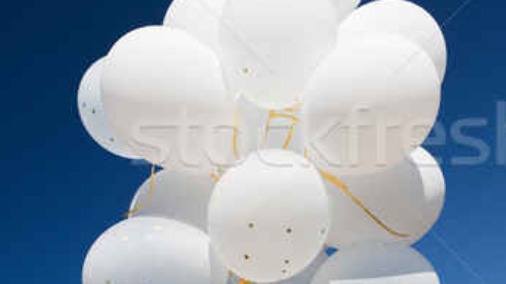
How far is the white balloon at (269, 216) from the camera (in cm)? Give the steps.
Opposite edges: (269, 149), (269, 283)
True size ≈ 32.2 cm
Size in pixels = 283 - 149 = 134 px
Focal length ≈ 570 px
Depth = focal length × true size / size in pixels = 570 × 32.2 / 134 = 137.0 cm
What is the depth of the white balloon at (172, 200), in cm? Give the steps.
Opposite edges: (131, 199), (206, 215)
True size ≈ 22.5 cm
Size in pixels = √((206 - 131)² + (215 - 199)²) = 77 px
Depth = focal length × true size / size in pixels = 570 × 22.5 / 77 = 166.6 cm
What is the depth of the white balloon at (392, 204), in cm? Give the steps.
Opposite edges: (325, 189), (446, 189)
True size ≈ 34.6 cm
Size in pixels = 446 - 325 = 121 px
Depth = focal length × true size / size in pixels = 570 × 34.6 / 121 = 163.0 cm
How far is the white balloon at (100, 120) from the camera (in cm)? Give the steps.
Opposite edges: (100, 57), (135, 160)
True size ≈ 35.0 cm
Size in pixels = √((135 - 100)² + (160 - 57)²) = 109 px
Depth = focal length × true size / size in pixels = 570 × 35.0 / 109 = 183.0 cm
